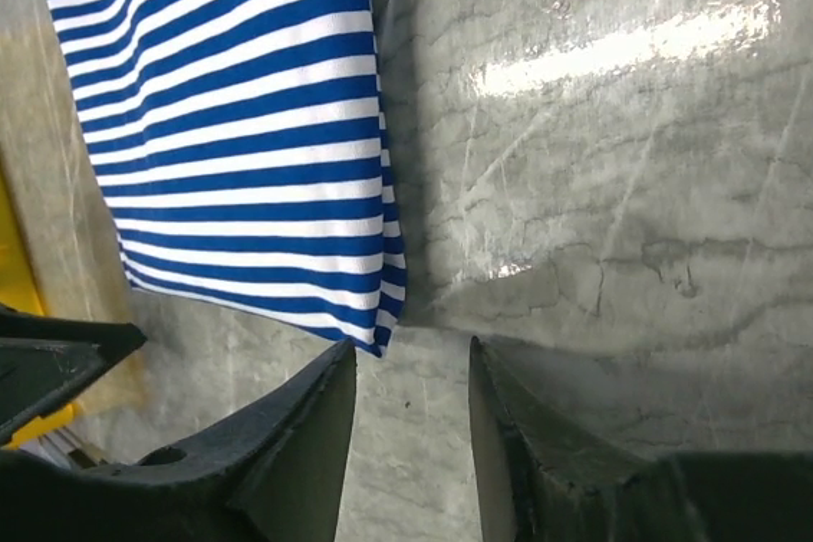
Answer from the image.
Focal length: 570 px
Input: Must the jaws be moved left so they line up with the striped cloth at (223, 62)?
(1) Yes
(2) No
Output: (1) Yes
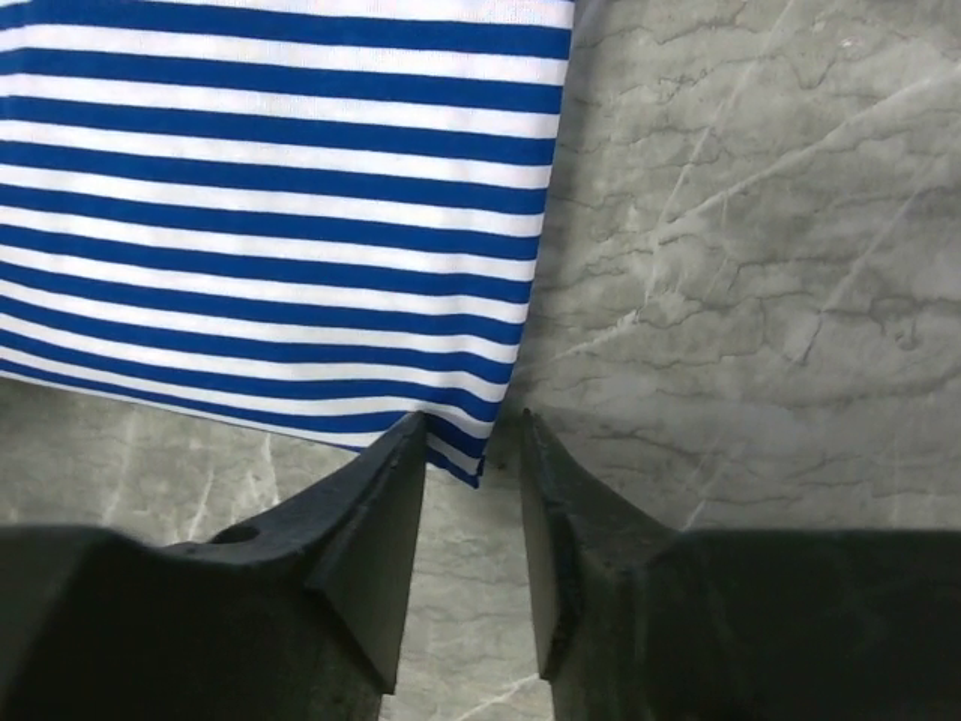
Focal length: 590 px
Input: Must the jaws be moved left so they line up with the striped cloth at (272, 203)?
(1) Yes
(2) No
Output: (1) Yes
